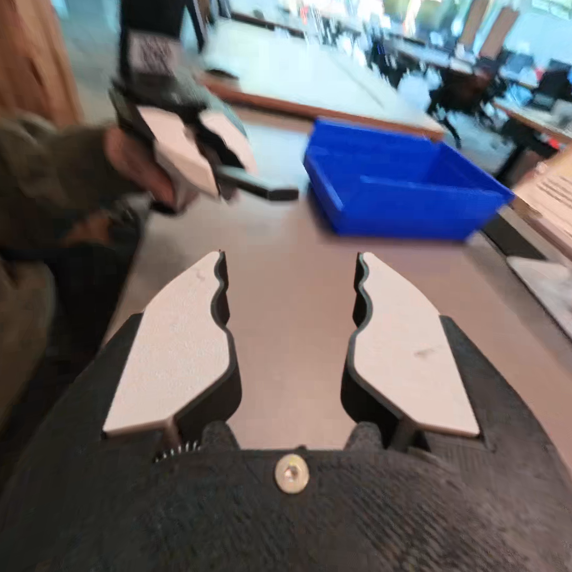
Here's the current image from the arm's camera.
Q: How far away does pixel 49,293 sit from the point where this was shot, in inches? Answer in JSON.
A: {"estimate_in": 11.8}
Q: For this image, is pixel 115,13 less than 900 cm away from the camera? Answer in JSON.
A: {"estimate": true}
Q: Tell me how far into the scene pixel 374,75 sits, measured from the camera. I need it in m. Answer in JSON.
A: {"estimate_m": 1.329}
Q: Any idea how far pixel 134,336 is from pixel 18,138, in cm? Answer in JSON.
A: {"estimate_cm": 32.0}
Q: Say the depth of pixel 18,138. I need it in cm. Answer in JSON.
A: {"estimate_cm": 27.1}
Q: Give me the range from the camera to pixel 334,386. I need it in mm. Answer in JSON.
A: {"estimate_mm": 279}
